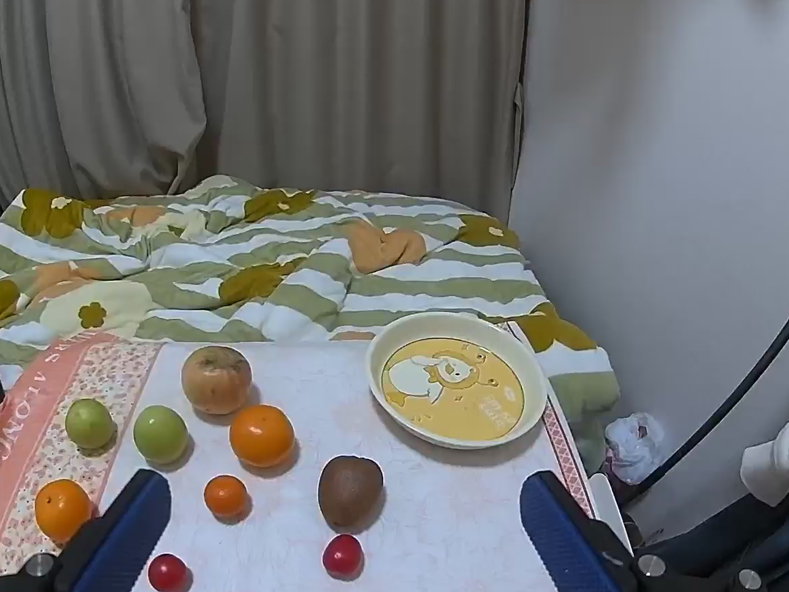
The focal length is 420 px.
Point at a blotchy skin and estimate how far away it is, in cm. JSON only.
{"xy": [216, 379], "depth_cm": 38.4}
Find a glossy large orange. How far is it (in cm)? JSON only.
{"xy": [261, 435], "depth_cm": 35.4}
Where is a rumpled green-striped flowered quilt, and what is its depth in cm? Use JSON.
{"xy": [240, 262], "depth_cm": 100.6}
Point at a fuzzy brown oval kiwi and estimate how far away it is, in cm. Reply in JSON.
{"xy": [350, 491], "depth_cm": 32.3}
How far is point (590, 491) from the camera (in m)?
0.334
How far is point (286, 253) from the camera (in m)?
1.023
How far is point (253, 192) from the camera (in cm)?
130.1
